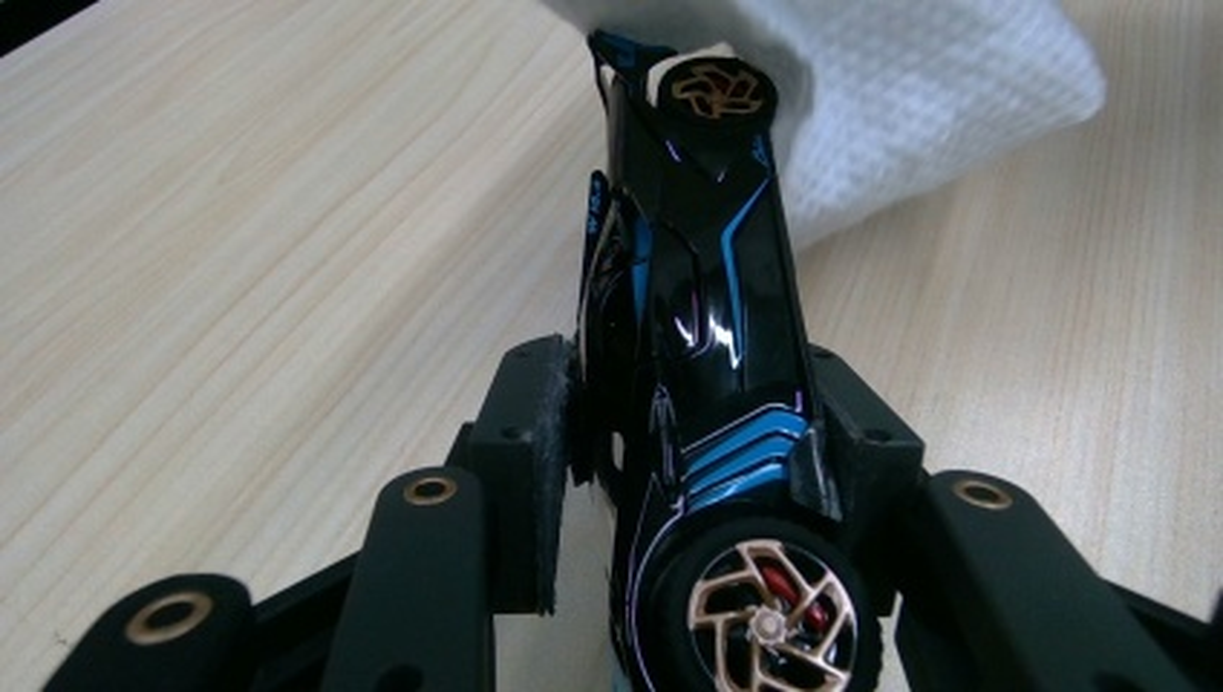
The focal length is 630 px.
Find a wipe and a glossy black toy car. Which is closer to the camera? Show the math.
Wipe: at (924, 82), depth ≈ 13.2 cm
Glossy black toy car: at (739, 612), depth ≈ 6.5 cm
Comparison: 6.5 < 13.2
Closer: glossy black toy car
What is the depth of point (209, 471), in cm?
15.5
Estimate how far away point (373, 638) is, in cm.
5.0
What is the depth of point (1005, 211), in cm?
17.6
